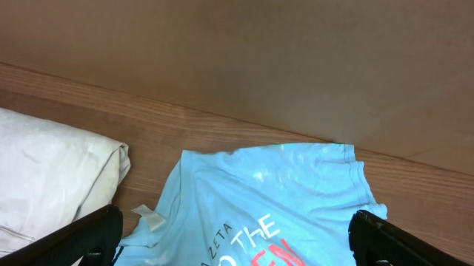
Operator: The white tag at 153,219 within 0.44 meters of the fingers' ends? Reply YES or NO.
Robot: YES
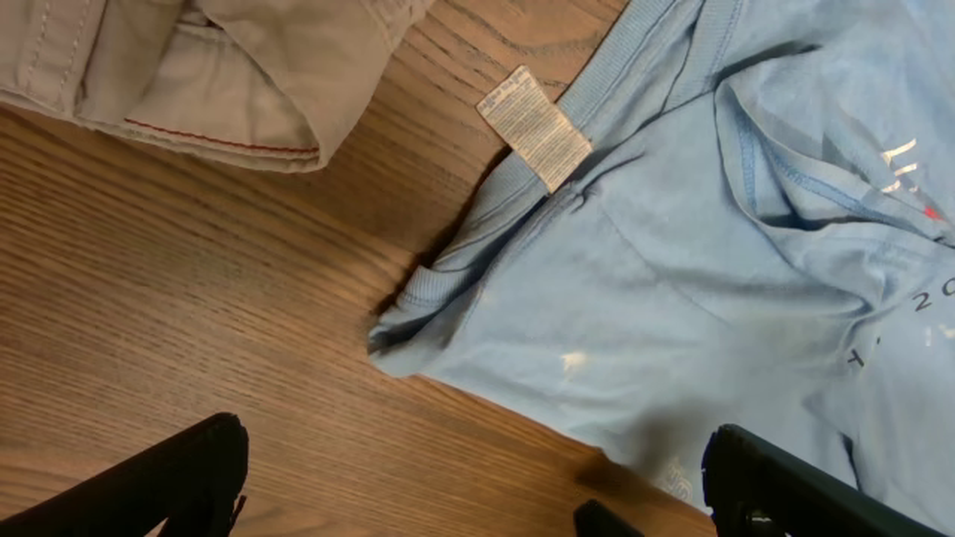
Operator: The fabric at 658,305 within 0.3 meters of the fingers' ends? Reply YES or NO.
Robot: YES
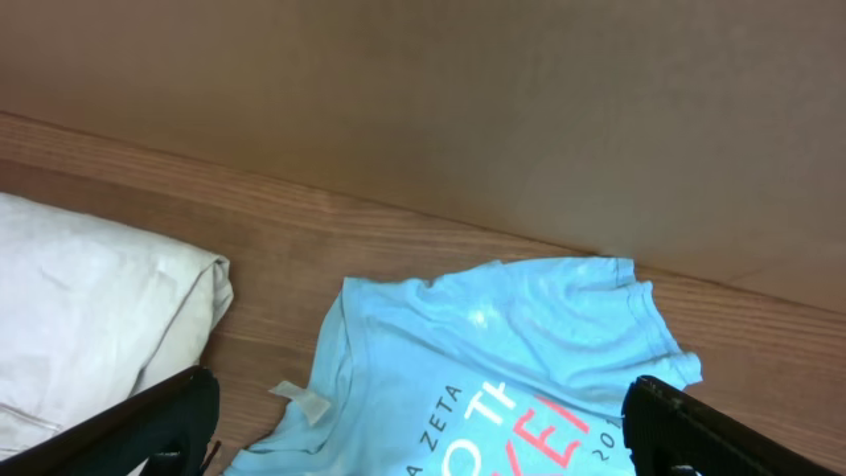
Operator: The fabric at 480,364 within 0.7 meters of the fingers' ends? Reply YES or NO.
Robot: YES
